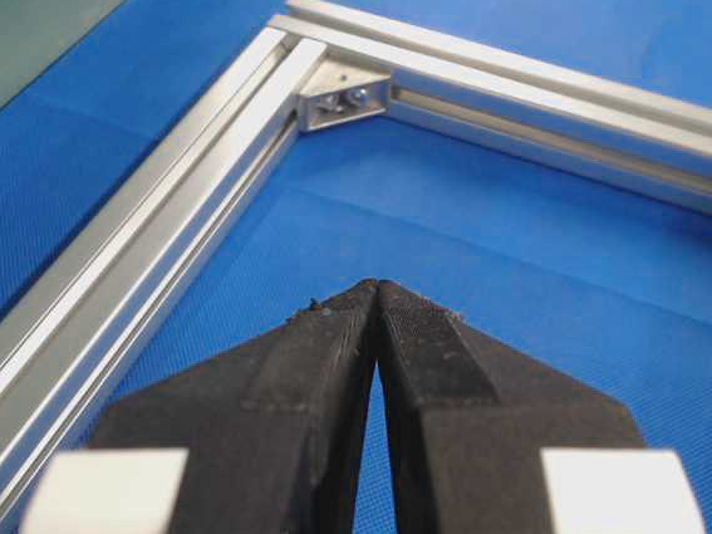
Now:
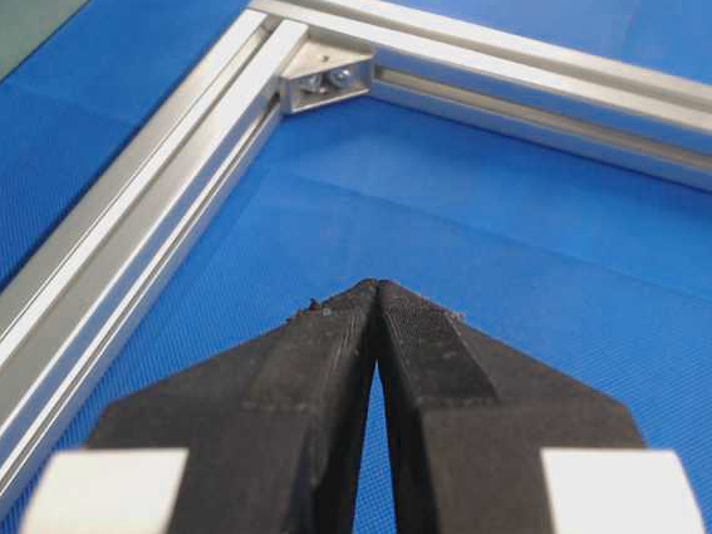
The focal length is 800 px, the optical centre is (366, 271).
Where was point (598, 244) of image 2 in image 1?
[610, 269]
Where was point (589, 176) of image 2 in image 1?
[602, 201]
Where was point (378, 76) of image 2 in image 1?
[395, 96]
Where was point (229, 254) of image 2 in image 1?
[243, 269]
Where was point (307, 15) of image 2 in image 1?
[326, 34]
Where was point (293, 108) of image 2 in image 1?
[309, 126]
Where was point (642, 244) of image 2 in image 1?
[653, 270]
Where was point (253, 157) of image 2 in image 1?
[269, 173]
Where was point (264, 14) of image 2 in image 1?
[283, 32]
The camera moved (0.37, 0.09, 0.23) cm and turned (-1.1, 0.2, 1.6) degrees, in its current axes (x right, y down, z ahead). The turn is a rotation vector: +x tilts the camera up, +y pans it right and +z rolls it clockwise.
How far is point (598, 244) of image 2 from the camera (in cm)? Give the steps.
Same point in image 1: (610, 269)
Lens distortion: small
Without the rotation = (610, 269) rotated by (1.1, -0.2, -1.6) degrees = (607, 247)
Shift in x = 607 - 598 = 9 px, too small to triangulate
Depth by eye ≈ 29.8 cm
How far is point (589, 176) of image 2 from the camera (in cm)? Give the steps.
Same point in image 1: (602, 201)
Lens distortion: small
Without the rotation = (602, 201) rotated by (1.1, -0.2, -1.6) degrees = (597, 179)
Shift in x = 597 - 589 = 8 px, too small to triangulate
Depth by eye ≈ 32.1 cm
